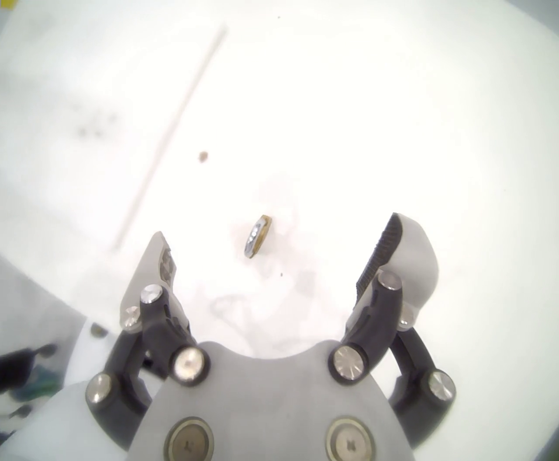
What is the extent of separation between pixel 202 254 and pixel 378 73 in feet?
0.944

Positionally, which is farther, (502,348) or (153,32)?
(153,32)

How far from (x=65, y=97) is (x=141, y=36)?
5.04 inches

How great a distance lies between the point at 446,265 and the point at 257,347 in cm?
23.0

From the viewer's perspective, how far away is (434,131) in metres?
0.225

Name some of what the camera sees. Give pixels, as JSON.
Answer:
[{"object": "lock", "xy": [258, 235]}]

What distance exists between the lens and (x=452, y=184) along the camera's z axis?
0.224m

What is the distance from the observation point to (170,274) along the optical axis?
0.104m

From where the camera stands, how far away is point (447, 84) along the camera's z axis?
0.733 ft

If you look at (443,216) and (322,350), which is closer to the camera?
(322,350)

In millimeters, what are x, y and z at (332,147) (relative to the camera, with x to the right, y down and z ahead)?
(61, -85, 232)

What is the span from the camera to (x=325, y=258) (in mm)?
234

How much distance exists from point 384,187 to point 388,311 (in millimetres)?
192

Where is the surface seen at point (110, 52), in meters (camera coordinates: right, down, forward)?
(-0.212, -0.218, 0.244)

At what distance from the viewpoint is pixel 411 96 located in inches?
8.91

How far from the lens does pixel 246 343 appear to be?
24.0 centimetres

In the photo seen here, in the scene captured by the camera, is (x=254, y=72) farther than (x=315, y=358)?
Yes

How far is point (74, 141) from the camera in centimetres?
24.9
